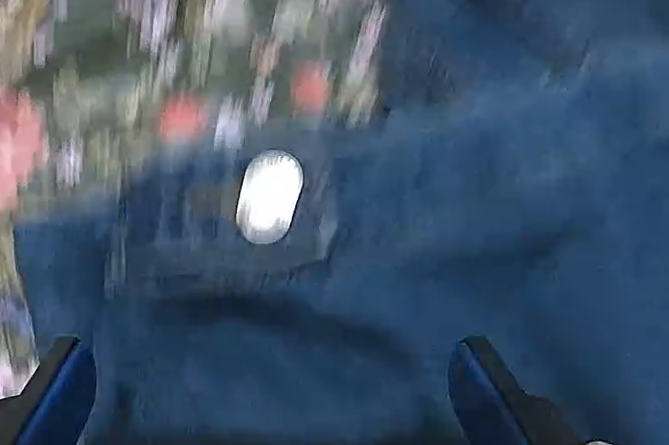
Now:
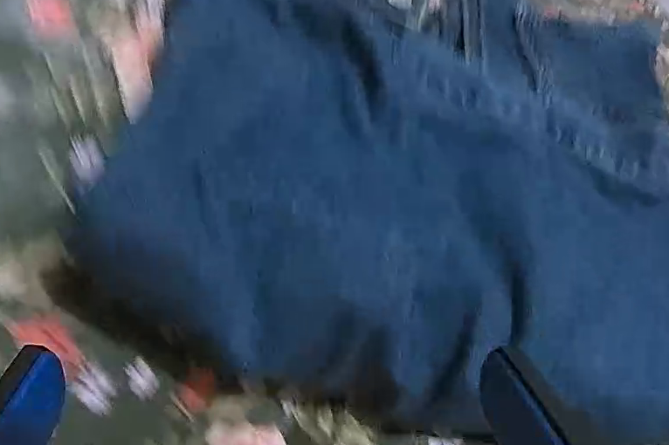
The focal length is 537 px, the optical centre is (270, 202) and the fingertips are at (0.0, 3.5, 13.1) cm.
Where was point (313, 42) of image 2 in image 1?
[200, 331]
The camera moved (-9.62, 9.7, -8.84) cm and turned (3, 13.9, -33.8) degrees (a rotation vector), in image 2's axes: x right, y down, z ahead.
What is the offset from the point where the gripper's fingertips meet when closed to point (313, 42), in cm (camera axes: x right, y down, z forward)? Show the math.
Same point in image 1: (200, 331)
Lens distortion: small
Without the rotation = (200, 331) rotated by (-3, -13.9, 33.8) degrees = (-10, 265)
Parallax in x = -10 - 313 = -323 px
Pixels from centre = -10 - 270 = -280 px
Depth = (focal length * move right - pixels from centre * move ahead) / parallax = (537 * (-9.62) - (-280) * (-8.84)) / (-323) = (-5165.94 - 2475.2) / (-323) = -7641.14 / (-323) = 23.7 cm
Right of the camera: about 2.0 cm
Down from the camera: about -7.3 cm
Offset = (right, down, depth) - fingertips = (2.0, -7.3, 23.7) - (0.0, 3.5, 13.1) = (2.0, -10.8, 10.6) cm
If I closed now, would that point be between the fingertips? no
